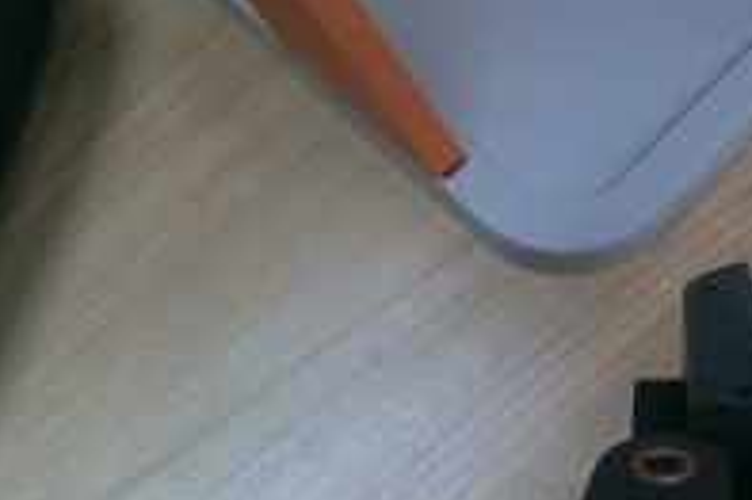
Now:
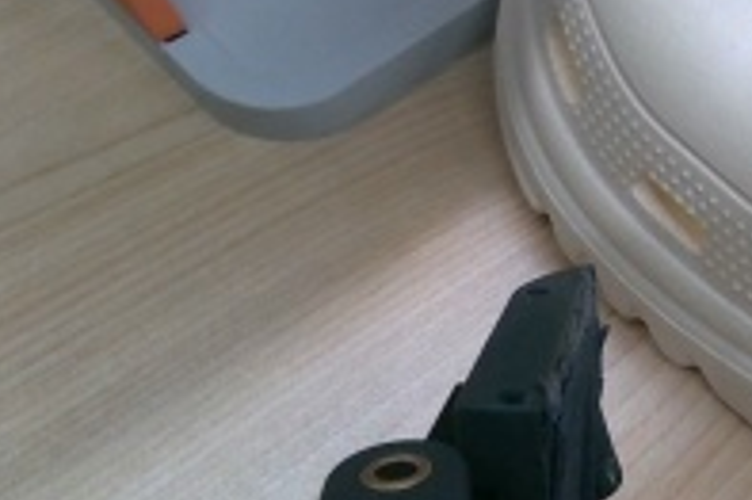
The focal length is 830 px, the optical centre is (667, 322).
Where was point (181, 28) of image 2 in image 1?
[460, 157]
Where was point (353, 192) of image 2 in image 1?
[671, 333]
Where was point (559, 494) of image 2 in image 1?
on the gripper
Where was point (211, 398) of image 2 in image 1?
out of view
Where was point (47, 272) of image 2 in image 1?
[354, 478]
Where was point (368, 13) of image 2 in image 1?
[661, 98]
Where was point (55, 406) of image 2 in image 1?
out of view
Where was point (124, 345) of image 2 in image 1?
out of view
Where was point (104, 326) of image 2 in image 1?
out of view
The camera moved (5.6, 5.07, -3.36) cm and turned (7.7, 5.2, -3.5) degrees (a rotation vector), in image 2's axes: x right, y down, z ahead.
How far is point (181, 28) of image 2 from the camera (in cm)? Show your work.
In image 1: (460, 157)
Lens distortion: small
Without the rotation = (460, 157) rotated by (-7.7, -5.2, 3.5) degrees = (390, 253)
Shift in y = 253 - 28 = 225 px
Pixels from centre = 253 - 322 = -69 px
Depth = (focal length * move down - pixels from centre * move ahead) / shift = (830 * 5.07 - (-69) * (-3.36)) / 225 = (4208.1 - 231.84) / 225 = 3976.26 / 225 = 17.7 cm
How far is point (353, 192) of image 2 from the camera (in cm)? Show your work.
In image 1: (671, 333)
Lens distortion: small
Without the rotation = (671, 333) rotated by (-7.7, -5.2, 3.5) degrees = (591, 444)
Shift in y = 444 - 192 = 252 px
Pixels from centre = 444 - 322 = 122 px
Depth = (focal length * move down - pixels from centre * move ahead) / shift = (830 * 5.07 - 122 * (-3.36)) / 252 = (4208.1 - (-409.92)) / 252 = 4618.02 / 252 = 18.3 cm
